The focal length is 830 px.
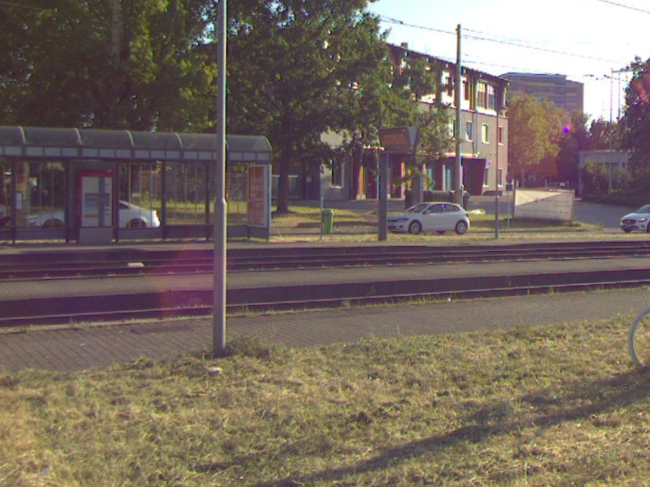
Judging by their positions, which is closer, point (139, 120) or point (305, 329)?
point (305, 329)

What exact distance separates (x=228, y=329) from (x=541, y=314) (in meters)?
3.84

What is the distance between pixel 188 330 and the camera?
9.11m

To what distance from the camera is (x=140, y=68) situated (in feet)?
115

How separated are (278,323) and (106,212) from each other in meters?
15.7

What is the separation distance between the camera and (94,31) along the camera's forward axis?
3432cm

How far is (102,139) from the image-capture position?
904 inches

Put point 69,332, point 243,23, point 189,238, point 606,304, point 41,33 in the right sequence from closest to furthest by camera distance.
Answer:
point 69,332, point 606,304, point 189,238, point 41,33, point 243,23

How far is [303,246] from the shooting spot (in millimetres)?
22444

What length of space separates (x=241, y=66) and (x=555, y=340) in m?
38.0

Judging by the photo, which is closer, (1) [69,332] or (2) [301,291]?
(1) [69,332]

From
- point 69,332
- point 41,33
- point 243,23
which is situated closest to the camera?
point 69,332

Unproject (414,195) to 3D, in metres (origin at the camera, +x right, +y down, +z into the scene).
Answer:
(4.74, -2.39, 43.17)

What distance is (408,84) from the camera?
47.7 meters

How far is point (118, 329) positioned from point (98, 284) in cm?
385

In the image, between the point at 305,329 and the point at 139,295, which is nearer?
the point at 305,329

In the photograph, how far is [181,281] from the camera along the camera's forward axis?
43.5ft

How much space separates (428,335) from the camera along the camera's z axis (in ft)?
28.6

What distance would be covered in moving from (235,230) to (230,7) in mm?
14724

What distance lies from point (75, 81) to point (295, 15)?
12.0 metres

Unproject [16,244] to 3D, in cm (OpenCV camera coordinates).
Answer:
(-693, -1, 1957)

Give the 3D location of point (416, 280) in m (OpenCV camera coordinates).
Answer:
(1.71, 0.67, 15.42)

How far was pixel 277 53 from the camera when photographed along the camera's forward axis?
4025 centimetres
